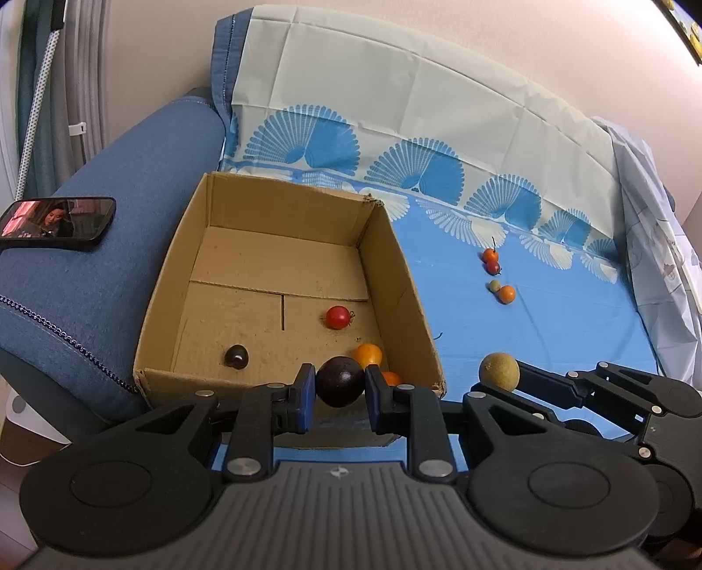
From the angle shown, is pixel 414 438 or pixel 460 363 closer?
pixel 414 438

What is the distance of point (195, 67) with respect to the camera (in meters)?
0.68

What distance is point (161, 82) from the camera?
0.69 m

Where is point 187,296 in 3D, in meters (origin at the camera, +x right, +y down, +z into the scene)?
(-0.202, 0.004, 0.394)

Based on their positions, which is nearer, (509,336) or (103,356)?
(103,356)

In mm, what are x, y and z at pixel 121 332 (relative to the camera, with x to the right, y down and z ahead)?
(-216, 38, 265)

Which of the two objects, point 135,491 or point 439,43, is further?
point 439,43

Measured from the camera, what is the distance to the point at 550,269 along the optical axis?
0.76 meters

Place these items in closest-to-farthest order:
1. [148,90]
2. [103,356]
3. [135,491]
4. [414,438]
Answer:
[135,491] → [414,438] → [103,356] → [148,90]

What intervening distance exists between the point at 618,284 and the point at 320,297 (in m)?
1.08

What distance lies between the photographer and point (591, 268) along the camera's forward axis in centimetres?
86.1

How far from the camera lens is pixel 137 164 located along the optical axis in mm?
368

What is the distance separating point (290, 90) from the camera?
0.61m

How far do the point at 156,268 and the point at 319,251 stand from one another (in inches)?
10.46

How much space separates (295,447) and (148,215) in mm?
321

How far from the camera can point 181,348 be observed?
0.34 m

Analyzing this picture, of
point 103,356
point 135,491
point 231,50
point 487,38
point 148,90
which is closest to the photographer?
point 135,491

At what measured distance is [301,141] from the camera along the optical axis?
685 mm

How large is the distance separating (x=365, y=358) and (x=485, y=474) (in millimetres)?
320

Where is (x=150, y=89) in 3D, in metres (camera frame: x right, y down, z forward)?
(-0.564, -0.601, 0.698)

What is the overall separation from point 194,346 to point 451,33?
0.94 meters

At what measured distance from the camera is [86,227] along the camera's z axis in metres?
0.24

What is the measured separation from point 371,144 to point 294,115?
0.19 metres
